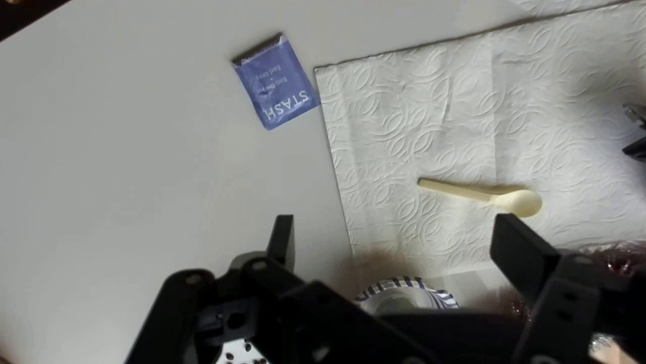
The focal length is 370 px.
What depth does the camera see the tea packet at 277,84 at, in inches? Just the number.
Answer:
14.6
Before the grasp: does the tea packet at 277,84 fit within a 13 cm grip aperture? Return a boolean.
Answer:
True
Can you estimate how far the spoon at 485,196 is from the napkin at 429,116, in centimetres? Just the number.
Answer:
11.3
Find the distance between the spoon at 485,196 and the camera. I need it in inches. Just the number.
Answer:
16.4
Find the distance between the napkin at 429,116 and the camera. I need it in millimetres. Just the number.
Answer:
391
